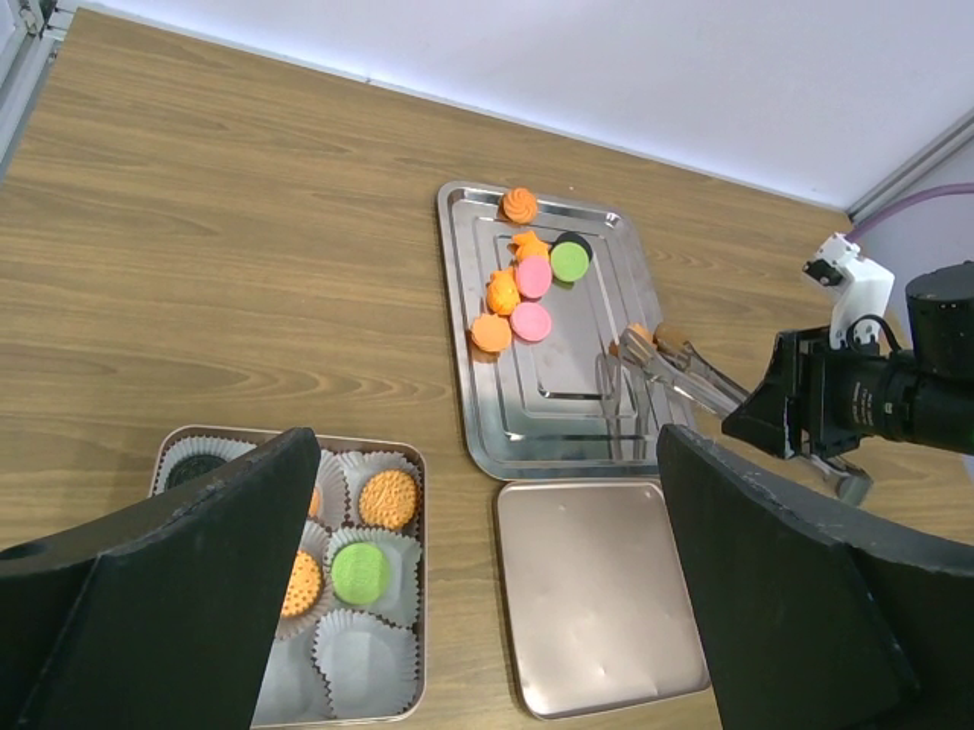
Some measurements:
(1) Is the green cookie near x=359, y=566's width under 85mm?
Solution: Yes.
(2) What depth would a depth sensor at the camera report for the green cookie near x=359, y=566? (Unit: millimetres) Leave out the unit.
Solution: 416
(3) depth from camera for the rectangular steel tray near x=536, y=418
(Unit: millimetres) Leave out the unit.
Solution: 558
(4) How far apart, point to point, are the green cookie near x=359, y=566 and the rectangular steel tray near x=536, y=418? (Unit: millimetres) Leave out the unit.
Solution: 216
